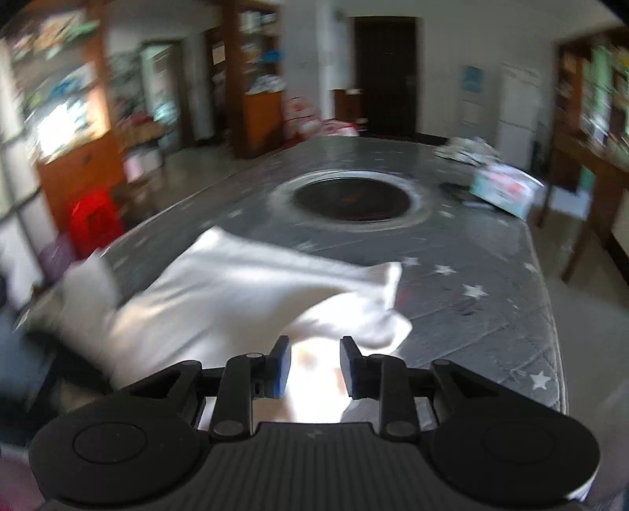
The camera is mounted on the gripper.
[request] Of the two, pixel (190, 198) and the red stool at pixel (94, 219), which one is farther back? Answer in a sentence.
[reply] Of pixel (190, 198) and the red stool at pixel (94, 219), the camera is farther from the red stool at pixel (94, 219).
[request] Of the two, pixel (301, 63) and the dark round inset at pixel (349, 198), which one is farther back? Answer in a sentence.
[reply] Of pixel (301, 63) and the dark round inset at pixel (349, 198), the camera is farther from pixel (301, 63).
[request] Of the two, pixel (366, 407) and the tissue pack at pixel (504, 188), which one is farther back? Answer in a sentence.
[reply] Of pixel (366, 407) and the tissue pack at pixel (504, 188), the camera is farther from the tissue pack at pixel (504, 188).
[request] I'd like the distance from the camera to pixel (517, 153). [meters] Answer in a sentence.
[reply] From where the picture was taken, pixel (517, 153) is about 2.85 meters away.
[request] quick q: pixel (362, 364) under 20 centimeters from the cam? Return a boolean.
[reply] true
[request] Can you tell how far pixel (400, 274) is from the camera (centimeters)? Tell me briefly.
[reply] The camera sees pixel (400, 274) at a depth of 34 centimeters.
